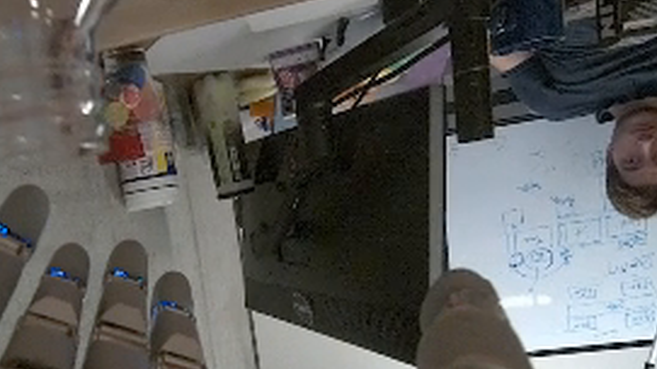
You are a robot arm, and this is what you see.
The spot at pixel <573, 166> is at a depth of 2.02 m.
The spot at pixel <270, 8> lies at roughly 0.52 m from the camera.
The actual distance between the spot at pixel <520, 316> and the spot at pixel <335, 224> is close to 1.33 m.
